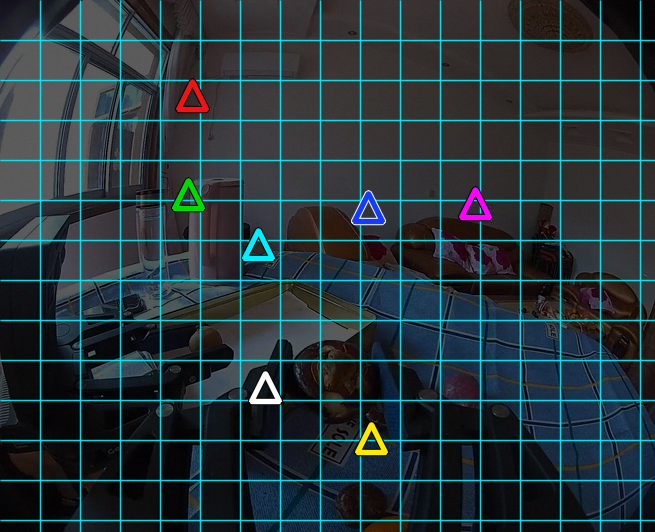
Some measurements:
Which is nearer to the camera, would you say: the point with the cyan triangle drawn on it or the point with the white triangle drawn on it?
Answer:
point with the white triangle drawn on it
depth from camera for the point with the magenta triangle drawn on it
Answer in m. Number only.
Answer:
2.8
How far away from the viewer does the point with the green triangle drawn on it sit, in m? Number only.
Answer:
2.2
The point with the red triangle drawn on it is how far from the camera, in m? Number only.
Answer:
1.8
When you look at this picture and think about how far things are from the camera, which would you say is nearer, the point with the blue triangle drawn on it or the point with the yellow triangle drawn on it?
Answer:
point with the yellow triangle drawn on it
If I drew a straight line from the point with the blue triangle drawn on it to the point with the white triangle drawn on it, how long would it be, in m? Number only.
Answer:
2.7
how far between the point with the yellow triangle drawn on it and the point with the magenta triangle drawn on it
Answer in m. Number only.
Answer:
3.4
